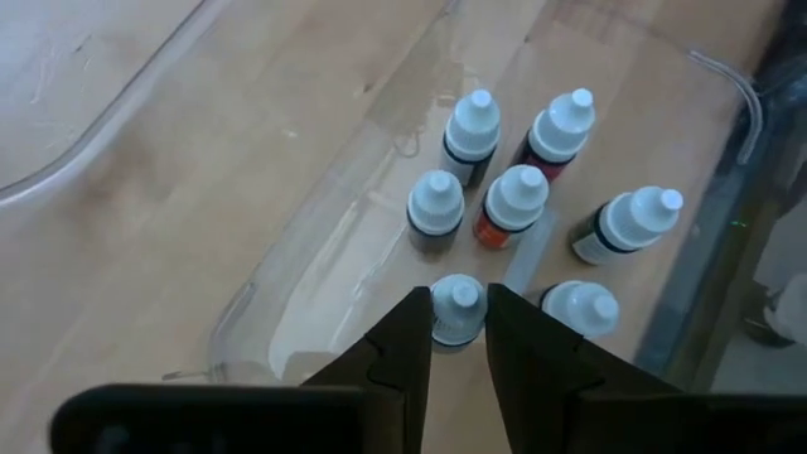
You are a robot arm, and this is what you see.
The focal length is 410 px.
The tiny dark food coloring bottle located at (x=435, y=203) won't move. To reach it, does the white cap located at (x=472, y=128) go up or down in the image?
down

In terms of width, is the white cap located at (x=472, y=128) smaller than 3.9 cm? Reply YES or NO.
YES

